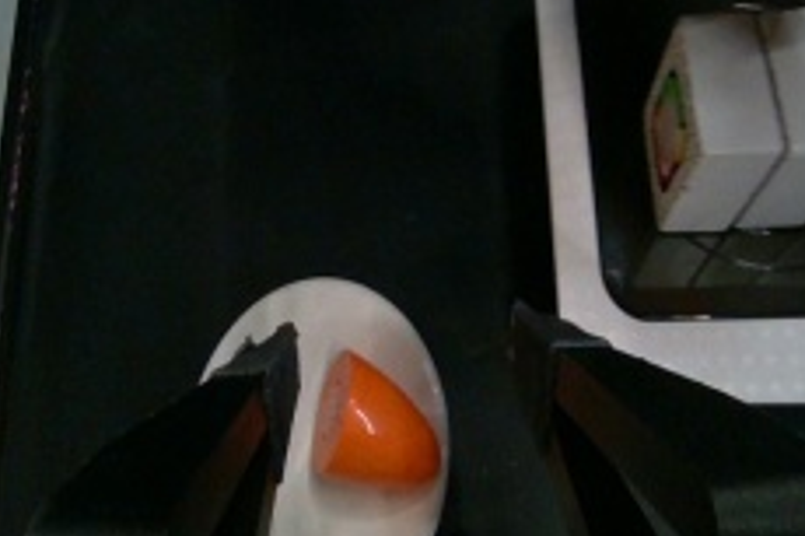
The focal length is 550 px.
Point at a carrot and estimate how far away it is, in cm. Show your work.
Location: (365, 429)
Edge pixels: (321, 412), (431, 429)
Apparent size = sqrt((431 - 321)**2 + (429 - 412)**2) = 111 px
Actual size ~ 4.0 cm
Distance = focal length * actual size / apparent size = 550 * 4.0 / 111 = 19.8 cm
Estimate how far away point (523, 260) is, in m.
0.219
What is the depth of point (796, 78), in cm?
15.2
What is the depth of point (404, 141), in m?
0.242
